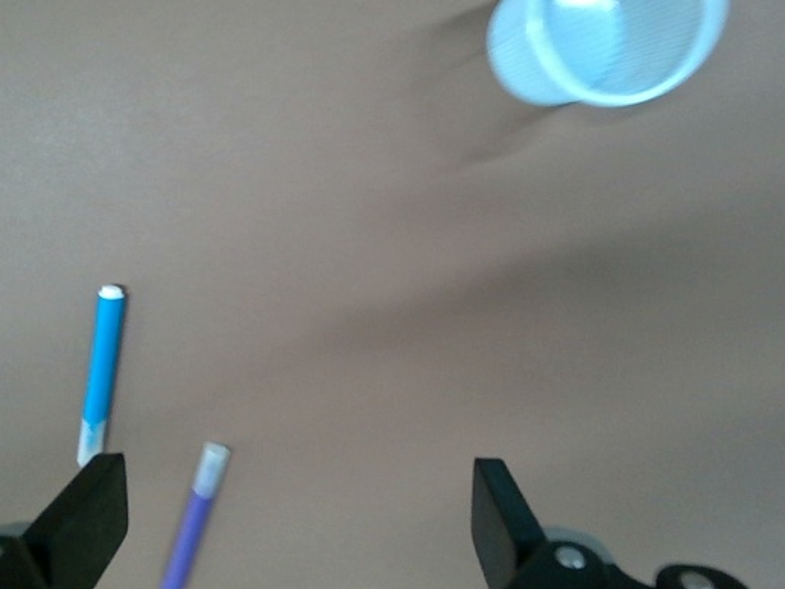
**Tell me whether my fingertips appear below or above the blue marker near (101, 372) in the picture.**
The fingertips appear below the blue marker near (101, 372) in the picture.

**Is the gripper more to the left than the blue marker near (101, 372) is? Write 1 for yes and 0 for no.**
0

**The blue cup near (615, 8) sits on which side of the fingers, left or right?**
Right for the blue cup near (615, 8).

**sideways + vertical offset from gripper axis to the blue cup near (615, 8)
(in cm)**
Aligning the claw with the blue cup near (615, 8) in gripper coordinates takes 17.8 centimeters to the right and 18.8 centimeters up.

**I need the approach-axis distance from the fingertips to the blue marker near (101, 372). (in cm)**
That'd be 23.6 centimeters.

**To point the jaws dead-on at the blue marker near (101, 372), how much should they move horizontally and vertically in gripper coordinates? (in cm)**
Move 15.4 centimeters to the left and 4.7 centimeters down.

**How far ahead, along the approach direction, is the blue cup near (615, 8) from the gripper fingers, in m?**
That'd be 0.215 meters.

